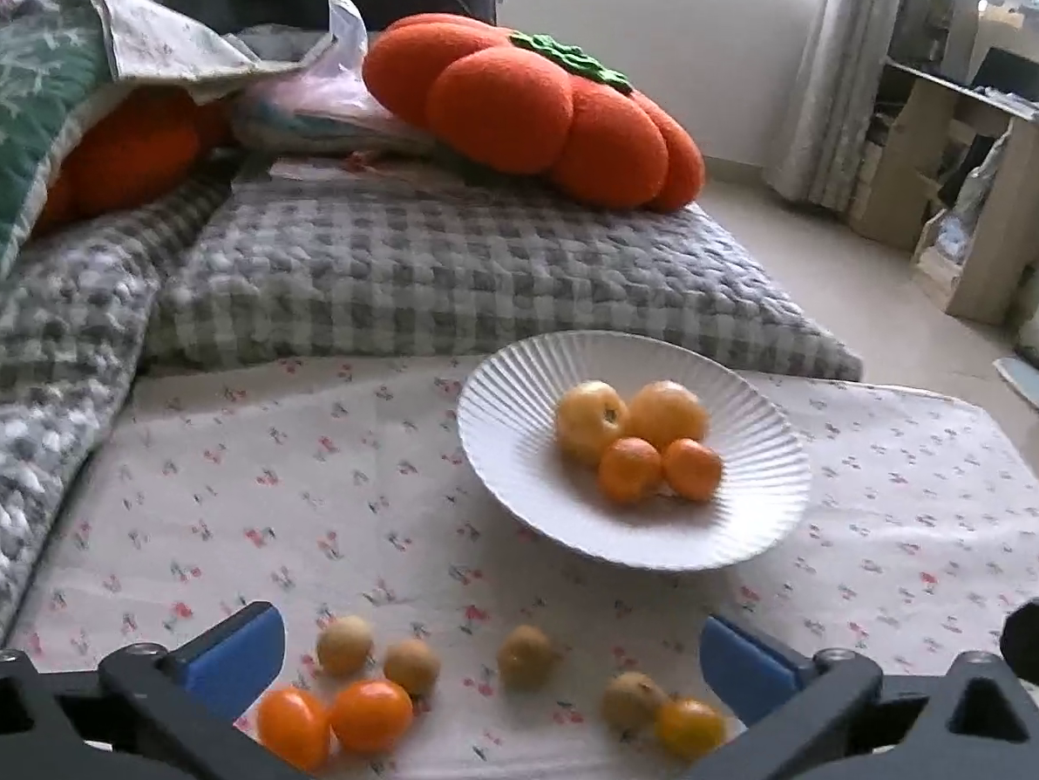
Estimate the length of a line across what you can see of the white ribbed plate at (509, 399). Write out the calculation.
Real size ≈ 21.3 cm
Edge pixels: (458, 404), (807, 497)
Apparent size = √((807 - 458)² + (497 - 404)²) = 361 px
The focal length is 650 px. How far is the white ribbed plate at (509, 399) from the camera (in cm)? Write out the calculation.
Distance = focal length × real size / apparent size = 650 × 21.3 / 361 = 38.4 cm
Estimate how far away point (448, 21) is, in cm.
57.4
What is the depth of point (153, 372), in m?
0.446
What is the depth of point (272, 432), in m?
0.407
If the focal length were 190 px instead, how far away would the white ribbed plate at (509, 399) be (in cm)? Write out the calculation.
Distance = focal length × real size / apparent size = 190 × 21.3 / 361 = 11.2 cm
